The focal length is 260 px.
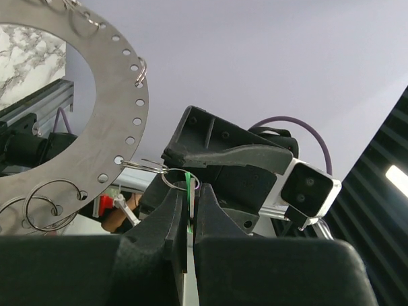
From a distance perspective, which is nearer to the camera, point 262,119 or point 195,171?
point 195,171

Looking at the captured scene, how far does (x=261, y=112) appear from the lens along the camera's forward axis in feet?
2.657

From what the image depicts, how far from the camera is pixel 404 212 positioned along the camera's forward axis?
6.588 feet

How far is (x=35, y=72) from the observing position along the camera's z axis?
55.1 cm

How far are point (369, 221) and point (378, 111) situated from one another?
1.892m

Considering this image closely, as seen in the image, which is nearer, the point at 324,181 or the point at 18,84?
the point at 324,181

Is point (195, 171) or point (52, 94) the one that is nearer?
point (195, 171)

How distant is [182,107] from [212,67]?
0.148m

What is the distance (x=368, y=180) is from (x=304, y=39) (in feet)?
7.219

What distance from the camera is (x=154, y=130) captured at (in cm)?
83.2

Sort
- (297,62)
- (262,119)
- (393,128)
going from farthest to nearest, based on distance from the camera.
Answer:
(393,128)
(262,119)
(297,62)

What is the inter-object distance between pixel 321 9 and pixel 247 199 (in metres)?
0.650

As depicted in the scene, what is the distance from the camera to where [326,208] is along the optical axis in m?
0.250

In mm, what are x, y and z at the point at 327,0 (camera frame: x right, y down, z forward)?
(314, -388, 663)

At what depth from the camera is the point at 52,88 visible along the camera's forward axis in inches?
25.30

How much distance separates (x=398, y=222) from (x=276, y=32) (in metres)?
2.070

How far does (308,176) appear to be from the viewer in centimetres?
24.9

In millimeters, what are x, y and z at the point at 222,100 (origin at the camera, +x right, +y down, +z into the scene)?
(55, -158, 787)

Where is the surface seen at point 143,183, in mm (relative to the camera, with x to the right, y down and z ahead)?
(-127, 65, 558)

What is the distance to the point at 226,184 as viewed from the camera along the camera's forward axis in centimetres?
24.4

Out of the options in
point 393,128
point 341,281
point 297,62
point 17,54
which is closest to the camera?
point 341,281

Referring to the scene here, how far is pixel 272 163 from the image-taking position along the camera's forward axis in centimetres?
22.5

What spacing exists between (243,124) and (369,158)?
2185 millimetres
